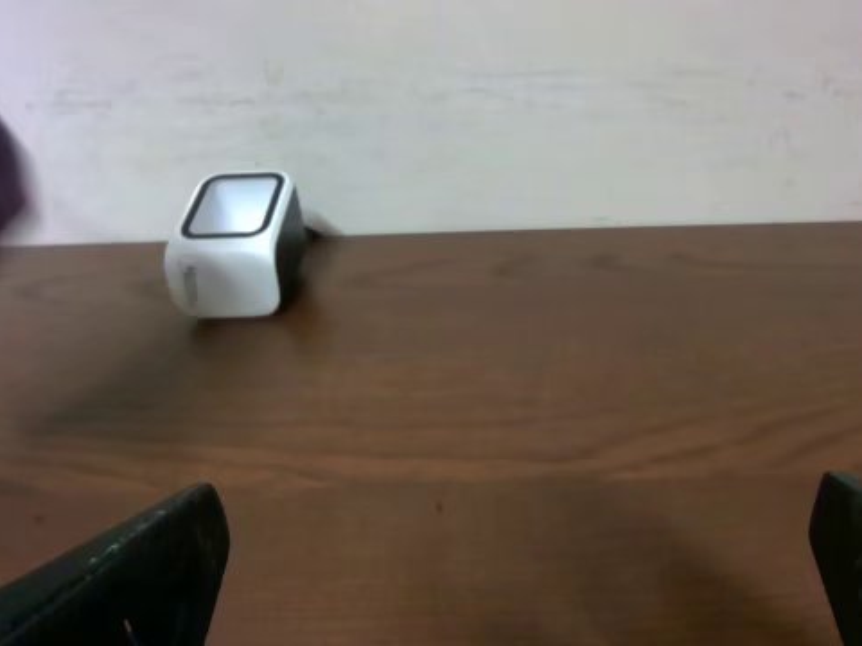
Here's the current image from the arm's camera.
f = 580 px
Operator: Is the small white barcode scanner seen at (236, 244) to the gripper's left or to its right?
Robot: Left, that's it.
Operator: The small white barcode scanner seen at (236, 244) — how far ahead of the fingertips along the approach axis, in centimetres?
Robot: 35.3 centimetres from the fingertips.
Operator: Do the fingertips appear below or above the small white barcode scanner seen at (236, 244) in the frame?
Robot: The fingertips appear below the small white barcode scanner seen at (236, 244) in the frame.
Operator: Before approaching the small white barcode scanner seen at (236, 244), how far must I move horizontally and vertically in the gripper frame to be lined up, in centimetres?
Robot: You'd move 21.0 centimetres left and 6.0 centimetres down.
